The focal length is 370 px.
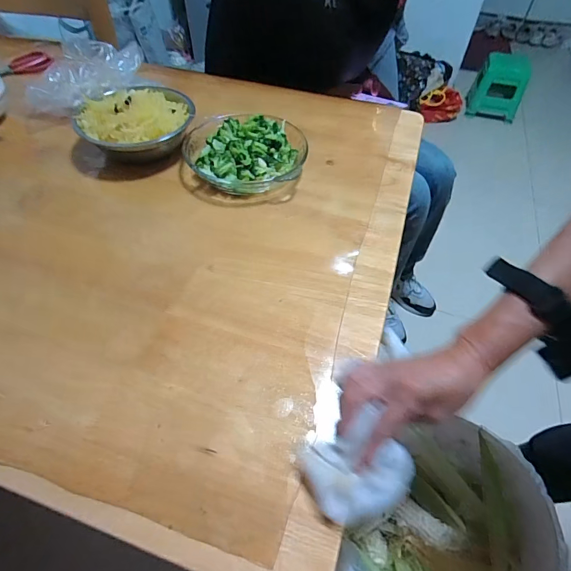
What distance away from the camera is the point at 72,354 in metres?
0.389

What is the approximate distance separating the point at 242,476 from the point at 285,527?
0.177 ft

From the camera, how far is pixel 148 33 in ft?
5.086

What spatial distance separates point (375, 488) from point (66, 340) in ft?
1.126

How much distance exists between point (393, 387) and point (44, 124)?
2.479 feet

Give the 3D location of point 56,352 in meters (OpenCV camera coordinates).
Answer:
(-0.241, 0.071, 0.390)

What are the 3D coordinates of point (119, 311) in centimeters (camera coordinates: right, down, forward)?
(-19.0, 3.0, 42.4)

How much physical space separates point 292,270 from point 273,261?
1.12 inches

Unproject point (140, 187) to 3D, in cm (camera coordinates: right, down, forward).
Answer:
(-22.7, -15.4, 58.0)

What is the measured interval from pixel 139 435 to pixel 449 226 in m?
2.305

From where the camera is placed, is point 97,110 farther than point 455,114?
No

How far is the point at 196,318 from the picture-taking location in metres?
0.427

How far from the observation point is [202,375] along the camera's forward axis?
0.382m

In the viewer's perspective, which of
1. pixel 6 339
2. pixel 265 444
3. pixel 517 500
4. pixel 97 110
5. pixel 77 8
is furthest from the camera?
pixel 77 8

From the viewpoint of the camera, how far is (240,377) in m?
0.383

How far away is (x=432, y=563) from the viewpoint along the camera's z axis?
0.462m

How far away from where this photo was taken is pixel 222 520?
12.08 inches

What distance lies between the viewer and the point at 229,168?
21.68 inches

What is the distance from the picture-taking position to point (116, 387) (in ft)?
1.202

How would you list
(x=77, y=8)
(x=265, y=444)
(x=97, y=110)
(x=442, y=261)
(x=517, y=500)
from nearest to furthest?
(x=265, y=444) → (x=517, y=500) → (x=97, y=110) → (x=77, y=8) → (x=442, y=261)

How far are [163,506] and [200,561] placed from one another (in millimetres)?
51

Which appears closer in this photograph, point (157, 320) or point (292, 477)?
point (292, 477)

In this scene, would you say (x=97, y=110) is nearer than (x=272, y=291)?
No
